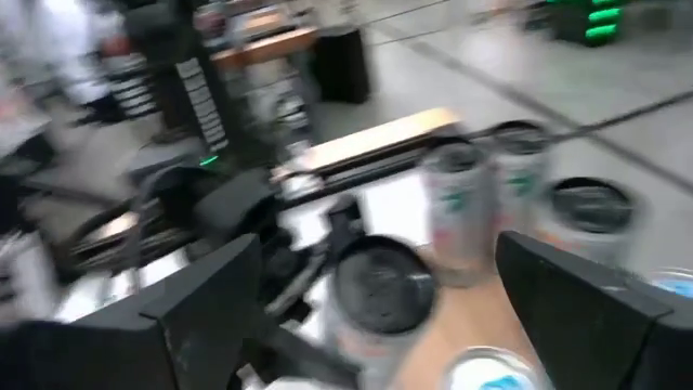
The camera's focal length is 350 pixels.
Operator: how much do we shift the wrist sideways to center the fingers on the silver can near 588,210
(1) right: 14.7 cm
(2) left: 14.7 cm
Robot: 1
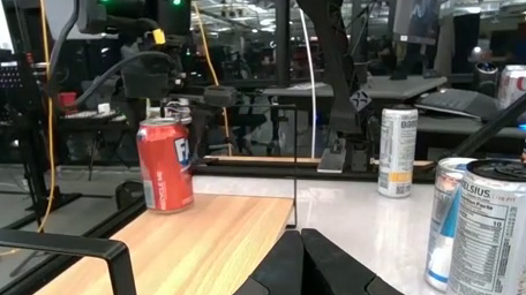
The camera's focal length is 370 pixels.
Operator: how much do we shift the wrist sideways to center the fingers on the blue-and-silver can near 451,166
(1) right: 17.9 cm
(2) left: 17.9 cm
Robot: 1
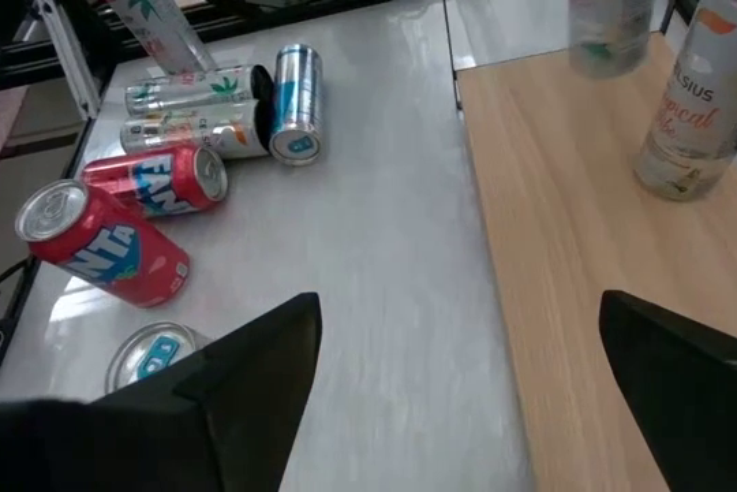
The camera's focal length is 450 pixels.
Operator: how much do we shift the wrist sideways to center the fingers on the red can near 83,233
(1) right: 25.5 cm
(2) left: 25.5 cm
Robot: 2
